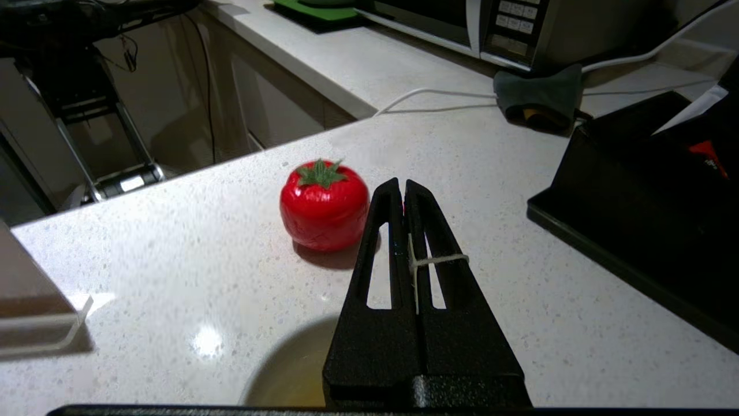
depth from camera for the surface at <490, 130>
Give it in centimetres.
50.1 centimetres.
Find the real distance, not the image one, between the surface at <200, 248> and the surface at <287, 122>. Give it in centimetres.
67.1 centimetres.
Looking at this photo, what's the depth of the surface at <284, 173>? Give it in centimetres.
42.0 centimetres.
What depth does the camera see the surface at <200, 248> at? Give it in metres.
0.334 metres.
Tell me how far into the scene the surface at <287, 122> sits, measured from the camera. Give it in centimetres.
94.8 centimetres.
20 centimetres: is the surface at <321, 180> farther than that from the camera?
Yep.
